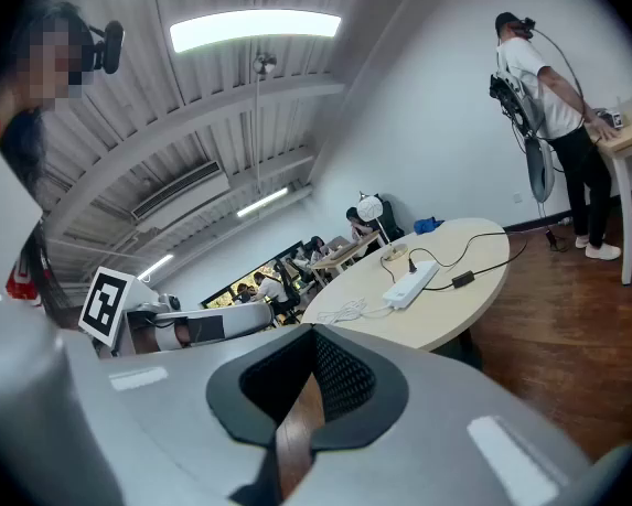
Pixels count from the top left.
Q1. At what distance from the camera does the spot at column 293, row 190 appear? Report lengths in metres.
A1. About 4.006 metres.

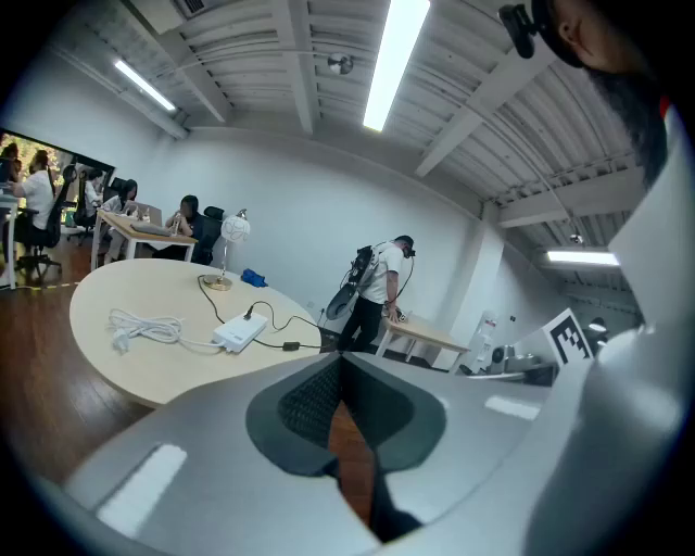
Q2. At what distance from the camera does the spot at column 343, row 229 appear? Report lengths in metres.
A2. About 2.044 metres.

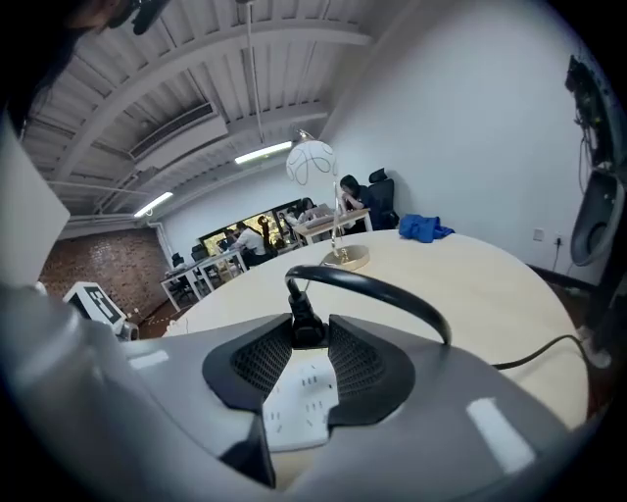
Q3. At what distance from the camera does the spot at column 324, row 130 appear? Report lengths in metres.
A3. About 2.564 metres.

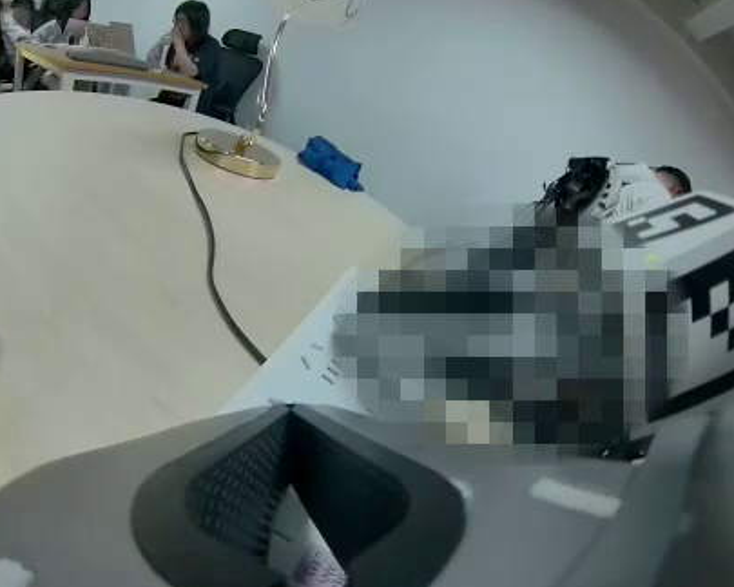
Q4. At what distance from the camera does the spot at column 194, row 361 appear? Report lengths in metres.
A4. About 0.124 metres.

